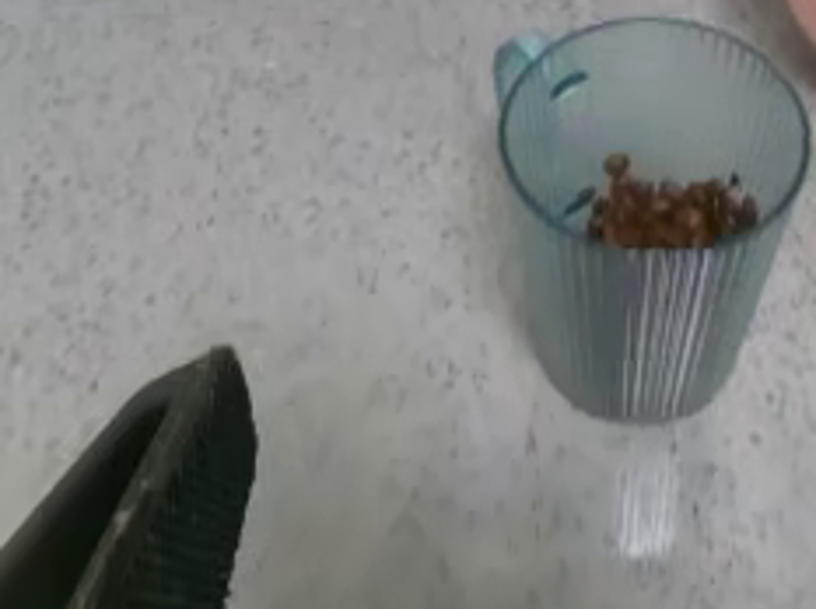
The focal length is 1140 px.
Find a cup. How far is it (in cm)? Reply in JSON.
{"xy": [656, 274], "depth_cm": 29.5}
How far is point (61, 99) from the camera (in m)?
0.458
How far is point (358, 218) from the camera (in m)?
0.428
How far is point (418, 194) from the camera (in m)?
0.433
